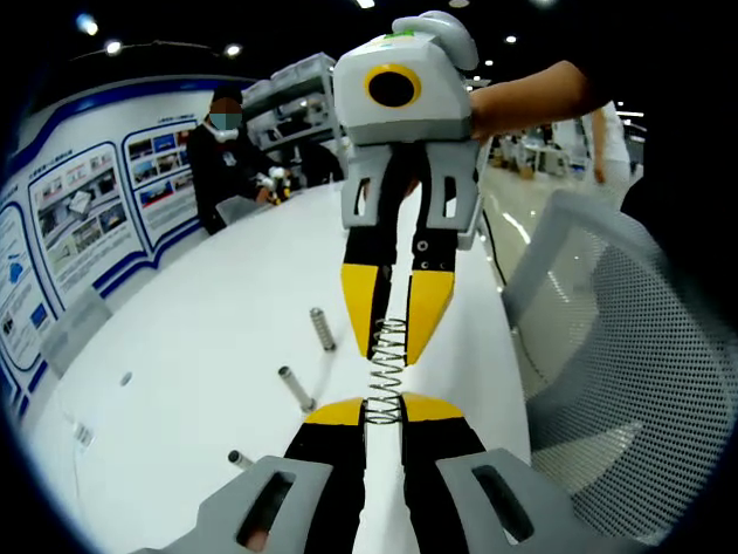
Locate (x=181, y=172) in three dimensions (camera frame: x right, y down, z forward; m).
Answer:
(-1.859, -1.039, 1.775)

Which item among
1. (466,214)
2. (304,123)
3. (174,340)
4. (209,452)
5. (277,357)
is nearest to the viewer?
(466,214)

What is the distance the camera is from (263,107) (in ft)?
7.047

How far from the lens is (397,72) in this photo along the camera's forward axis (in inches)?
3.36

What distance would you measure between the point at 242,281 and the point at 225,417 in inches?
13.80

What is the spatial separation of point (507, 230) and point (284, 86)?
261.5cm

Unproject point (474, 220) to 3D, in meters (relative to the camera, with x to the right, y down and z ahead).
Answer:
(0.054, -0.029, 0.117)

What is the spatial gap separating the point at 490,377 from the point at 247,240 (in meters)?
0.858

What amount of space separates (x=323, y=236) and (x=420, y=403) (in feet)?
1.968

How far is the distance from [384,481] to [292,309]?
0.285m

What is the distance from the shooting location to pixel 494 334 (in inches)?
9.78

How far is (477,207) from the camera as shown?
11.8cm

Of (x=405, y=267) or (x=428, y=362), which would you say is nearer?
(x=428, y=362)

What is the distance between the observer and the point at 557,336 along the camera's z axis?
0.196 meters

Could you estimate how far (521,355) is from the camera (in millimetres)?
238

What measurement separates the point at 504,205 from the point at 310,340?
3198 mm

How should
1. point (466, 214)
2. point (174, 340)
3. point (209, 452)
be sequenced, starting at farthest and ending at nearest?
point (174, 340)
point (209, 452)
point (466, 214)

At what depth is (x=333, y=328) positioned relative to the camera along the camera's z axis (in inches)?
12.42

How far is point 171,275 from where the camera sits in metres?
0.721

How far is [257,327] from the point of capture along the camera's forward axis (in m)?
0.347

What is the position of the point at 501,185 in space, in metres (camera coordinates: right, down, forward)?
(2.183, -1.528, 3.497)

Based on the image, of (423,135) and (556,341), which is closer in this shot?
(423,135)

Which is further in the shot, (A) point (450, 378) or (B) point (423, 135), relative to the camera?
(A) point (450, 378)
